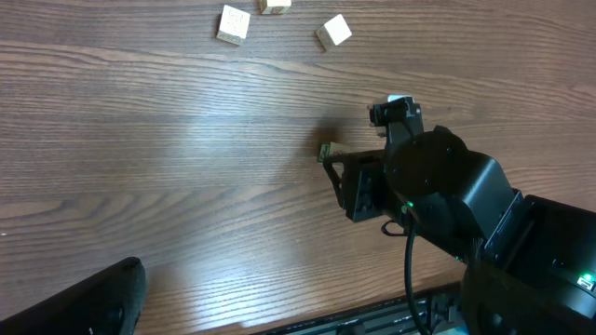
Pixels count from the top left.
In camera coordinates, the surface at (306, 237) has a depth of 43.3 cm.
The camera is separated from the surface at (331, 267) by 45.2 cm.
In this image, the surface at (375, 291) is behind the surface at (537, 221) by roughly 26.7 cm.
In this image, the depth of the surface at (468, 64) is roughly 51.7 cm.
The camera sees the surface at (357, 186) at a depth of 31.2 cm.
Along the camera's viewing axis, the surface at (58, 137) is 31.3 cm out.
